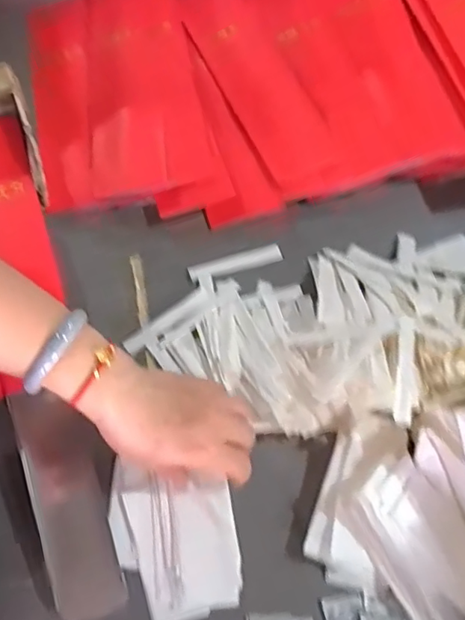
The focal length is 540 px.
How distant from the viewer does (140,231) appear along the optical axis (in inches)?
20.67

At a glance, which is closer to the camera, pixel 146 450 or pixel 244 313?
pixel 146 450

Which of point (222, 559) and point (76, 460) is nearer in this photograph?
point (222, 559)

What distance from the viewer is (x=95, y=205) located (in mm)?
515

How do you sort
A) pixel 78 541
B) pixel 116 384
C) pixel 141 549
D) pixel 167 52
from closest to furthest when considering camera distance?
pixel 116 384
pixel 141 549
pixel 167 52
pixel 78 541

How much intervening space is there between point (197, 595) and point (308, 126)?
44.8 centimetres

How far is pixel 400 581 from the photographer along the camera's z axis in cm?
44.9

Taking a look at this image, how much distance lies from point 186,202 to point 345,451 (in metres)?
0.262

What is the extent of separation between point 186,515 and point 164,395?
0.123m

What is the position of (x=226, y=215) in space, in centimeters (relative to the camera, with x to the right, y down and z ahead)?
(-1.1, -9.4, 53.6)

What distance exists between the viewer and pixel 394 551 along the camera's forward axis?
446mm

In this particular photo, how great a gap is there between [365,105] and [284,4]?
160 millimetres

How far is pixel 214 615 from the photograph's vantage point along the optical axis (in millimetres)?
434

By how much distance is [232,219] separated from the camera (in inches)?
21.22

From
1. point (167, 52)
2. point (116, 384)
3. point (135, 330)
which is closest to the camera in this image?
point (116, 384)

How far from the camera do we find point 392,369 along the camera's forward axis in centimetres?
45.0

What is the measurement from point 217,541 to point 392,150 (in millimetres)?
392

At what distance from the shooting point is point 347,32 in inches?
23.16

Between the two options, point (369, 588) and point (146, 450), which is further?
point (369, 588)

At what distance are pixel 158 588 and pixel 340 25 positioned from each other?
22.54 inches

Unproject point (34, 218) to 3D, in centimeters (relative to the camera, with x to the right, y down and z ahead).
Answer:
(-19.0, -8.7, 48.3)

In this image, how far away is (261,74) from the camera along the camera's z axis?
23.14 inches

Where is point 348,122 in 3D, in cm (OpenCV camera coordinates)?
(11.0, -19.0, 56.6)
